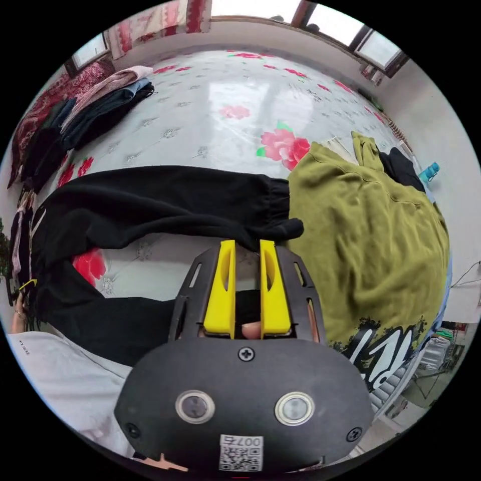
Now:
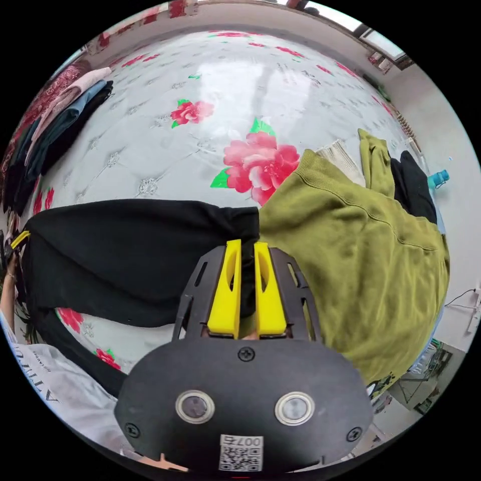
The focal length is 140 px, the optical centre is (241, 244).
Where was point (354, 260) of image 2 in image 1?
[360, 208]
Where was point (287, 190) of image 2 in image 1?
[304, 163]
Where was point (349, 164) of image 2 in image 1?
[345, 152]
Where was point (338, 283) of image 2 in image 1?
[352, 224]
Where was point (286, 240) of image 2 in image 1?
[309, 192]
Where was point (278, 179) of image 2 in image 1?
[298, 156]
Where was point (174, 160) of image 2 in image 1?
[225, 139]
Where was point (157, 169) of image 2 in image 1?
[212, 143]
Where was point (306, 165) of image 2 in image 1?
[314, 150]
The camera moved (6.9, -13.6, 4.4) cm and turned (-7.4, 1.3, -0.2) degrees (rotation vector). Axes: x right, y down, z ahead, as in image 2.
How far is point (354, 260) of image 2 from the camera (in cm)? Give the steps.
In image 1: (360, 208)
Lens distortion: too large to triangulate
Estimated depth ≈ 18.8 cm
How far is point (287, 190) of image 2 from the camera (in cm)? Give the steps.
In image 1: (304, 163)
Lens distortion: too large to triangulate
Estimated depth ≈ 19.8 cm
